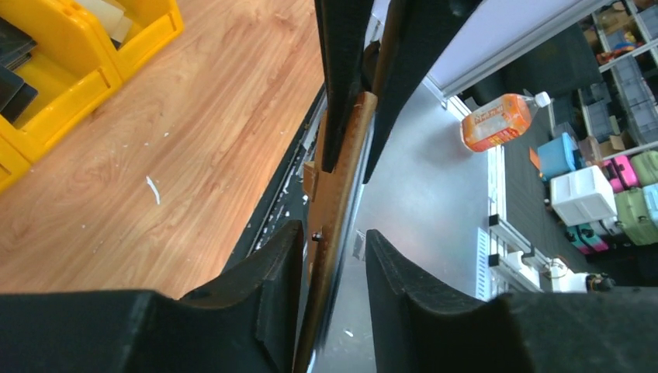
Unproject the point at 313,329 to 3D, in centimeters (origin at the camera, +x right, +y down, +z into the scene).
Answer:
(-0.7, 4.5, 10.8)

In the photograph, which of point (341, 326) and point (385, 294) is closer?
point (385, 294)

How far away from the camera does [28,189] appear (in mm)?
300

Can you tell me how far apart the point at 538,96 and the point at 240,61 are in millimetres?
662

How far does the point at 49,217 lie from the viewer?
0.992 ft

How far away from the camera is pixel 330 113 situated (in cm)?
11.6

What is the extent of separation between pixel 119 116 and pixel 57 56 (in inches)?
2.95

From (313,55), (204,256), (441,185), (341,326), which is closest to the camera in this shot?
(204,256)

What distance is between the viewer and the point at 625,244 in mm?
3621

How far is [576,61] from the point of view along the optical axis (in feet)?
7.298

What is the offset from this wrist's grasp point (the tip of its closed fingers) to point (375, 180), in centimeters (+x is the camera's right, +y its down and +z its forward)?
(7.3, -3.5, 45.6)

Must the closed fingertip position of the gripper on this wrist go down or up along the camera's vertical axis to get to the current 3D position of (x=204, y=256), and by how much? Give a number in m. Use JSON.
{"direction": "down", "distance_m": 0.057}

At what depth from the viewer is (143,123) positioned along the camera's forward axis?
38.3cm

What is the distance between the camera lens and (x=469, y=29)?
29.96 inches

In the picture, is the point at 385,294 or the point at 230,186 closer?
the point at 385,294

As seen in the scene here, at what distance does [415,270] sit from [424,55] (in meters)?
0.062

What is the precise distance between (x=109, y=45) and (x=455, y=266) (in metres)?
0.649

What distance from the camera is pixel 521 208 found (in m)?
3.176

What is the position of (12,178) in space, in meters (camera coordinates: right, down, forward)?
(-0.266, -0.010, 0.273)

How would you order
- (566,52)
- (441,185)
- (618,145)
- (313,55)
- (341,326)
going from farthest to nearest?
1. (618,145)
2. (566,52)
3. (441,185)
4. (313,55)
5. (341,326)

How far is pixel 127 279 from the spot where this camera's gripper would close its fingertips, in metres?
0.276

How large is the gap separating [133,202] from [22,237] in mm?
90

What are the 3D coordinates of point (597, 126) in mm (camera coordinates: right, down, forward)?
(3341, -812, 4220)

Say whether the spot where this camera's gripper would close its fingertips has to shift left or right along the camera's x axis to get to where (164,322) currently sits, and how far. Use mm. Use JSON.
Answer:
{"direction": "left", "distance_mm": 20}

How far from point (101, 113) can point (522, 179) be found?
3.793m

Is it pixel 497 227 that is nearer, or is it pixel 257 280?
pixel 257 280

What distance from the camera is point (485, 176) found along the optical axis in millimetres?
892
